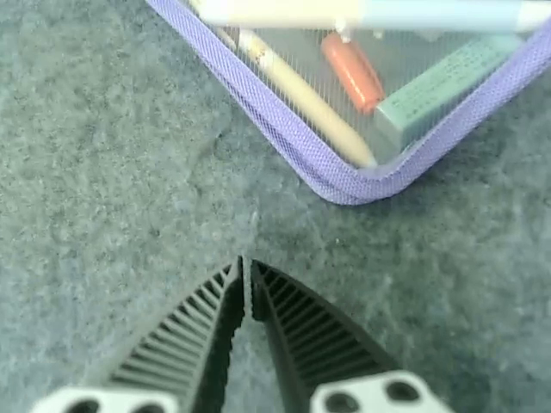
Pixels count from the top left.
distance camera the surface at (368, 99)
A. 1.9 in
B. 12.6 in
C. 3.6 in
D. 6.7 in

D.

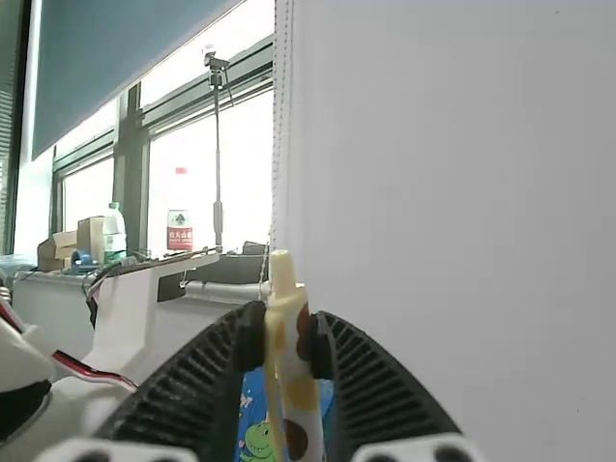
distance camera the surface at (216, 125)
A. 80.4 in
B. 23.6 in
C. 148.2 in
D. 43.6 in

D.

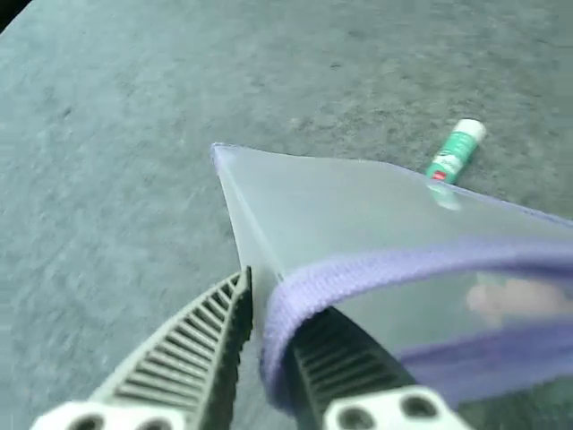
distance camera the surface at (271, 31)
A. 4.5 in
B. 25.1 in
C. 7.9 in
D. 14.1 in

D.

